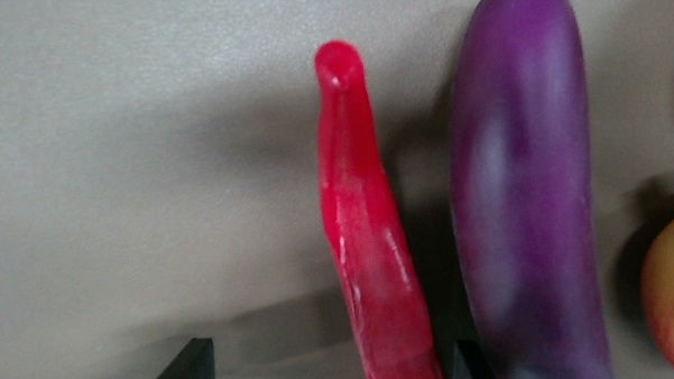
Which way do we move the eggplant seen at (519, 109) to line it up with the gripper, right or left in the photo?
left

So the gripper's too close to the eggplant — which way should it move in the image, up or down?
down

